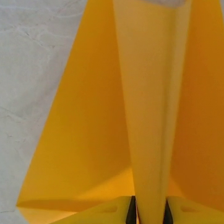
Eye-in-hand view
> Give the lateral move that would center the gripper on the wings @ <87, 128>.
I need to move sideways to line up with the wings @ <87, 128>, and the move is 27 mm to the left.
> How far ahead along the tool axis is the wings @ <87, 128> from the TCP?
To be level with the wings @ <87, 128>, the gripper must still advance 26 mm.
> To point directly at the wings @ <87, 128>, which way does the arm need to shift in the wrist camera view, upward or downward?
To aim directly at the wings @ <87, 128>, the end effector must shift, in its own camera frame, up.
